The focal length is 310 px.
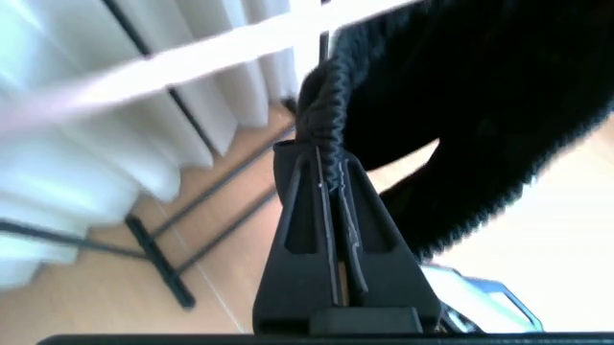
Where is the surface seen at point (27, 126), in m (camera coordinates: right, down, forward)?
(-0.569, -0.098, 0.640)

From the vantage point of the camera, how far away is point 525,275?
1026 millimetres

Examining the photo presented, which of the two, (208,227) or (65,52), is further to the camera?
(208,227)

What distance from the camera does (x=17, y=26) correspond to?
510mm

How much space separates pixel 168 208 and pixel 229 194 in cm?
22.5

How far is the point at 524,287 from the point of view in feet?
3.325

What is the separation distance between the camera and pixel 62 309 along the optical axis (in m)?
1.007

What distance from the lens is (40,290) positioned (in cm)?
103.4

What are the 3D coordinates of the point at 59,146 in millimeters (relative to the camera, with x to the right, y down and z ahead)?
(-573, -64, 728)

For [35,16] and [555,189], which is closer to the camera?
[35,16]

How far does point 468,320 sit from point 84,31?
1099 millimetres

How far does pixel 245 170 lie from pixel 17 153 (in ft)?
2.120

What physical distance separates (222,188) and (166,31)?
0.615m

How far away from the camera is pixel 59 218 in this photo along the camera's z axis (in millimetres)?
928

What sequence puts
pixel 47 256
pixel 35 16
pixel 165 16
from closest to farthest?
pixel 35 16 < pixel 165 16 < pixel 47 256

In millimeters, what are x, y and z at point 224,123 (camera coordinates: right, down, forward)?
(-269, -173, 1072)

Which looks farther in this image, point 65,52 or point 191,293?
point 191,293

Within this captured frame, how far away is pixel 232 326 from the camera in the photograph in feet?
3.224

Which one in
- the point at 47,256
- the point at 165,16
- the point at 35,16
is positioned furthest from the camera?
the point at 47,256

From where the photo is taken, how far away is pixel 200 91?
855mm

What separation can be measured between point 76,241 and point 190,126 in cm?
41.2

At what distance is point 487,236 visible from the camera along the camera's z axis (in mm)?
1081

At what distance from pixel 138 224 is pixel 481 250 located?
3.920ft
